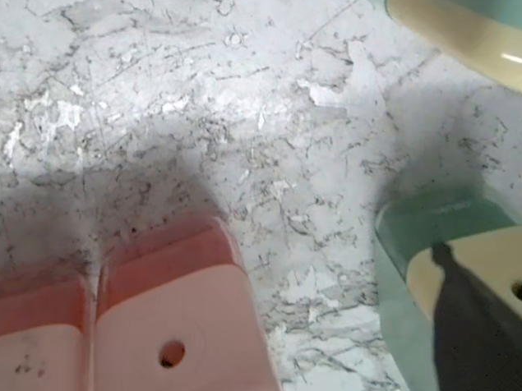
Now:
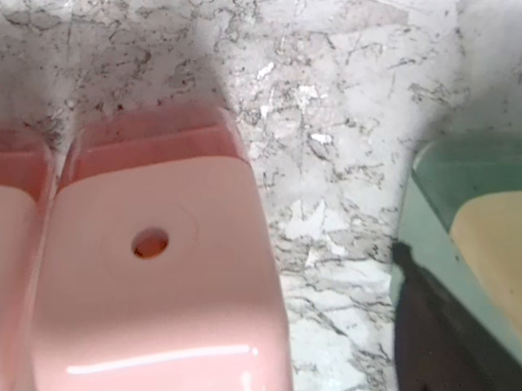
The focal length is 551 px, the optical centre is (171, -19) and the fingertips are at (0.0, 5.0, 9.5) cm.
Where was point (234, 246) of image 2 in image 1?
[234, 344]
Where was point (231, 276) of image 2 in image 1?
[235, 369]
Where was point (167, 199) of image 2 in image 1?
[178, 313]
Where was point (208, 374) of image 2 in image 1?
out of view
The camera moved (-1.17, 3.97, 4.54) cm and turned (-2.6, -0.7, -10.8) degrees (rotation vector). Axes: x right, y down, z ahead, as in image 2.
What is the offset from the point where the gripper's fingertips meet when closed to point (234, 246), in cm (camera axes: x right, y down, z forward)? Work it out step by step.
Match in image 1: (234, 344)
Lens distortion: small, but non-square pixels can throw off triangulation
Depth ≈ 11.8 cm
Right of the camera ≈ 1.3 cm
Down from the camera ≈ 5.3 cm
From the fingertips = (right, down, depth) − fingertips = (1.3, 5.3, 11.8) − (0.0, 5.0, 9.5) = (1.3, 0.3, 2.3) cm
Would the fingertips close on that exact spot? no
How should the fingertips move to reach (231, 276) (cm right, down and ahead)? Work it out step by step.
Match in image 1: (235, 369)
Lens distortion: small, but non-square pixels can throw off triangulation
Depth ≈ 11.2 cm
Right of the camera ≈ 1.2 cm
Down from the camera ≈ 5.6 cm
From the fingertips = (right, down, depth) − fingertips = (1.2, 5.6, 11.2) − (0.0, 5.0, 9.5) = (1.2, 0.6, 1.7) cm
Would the fingertips close on that exact spot? maybe
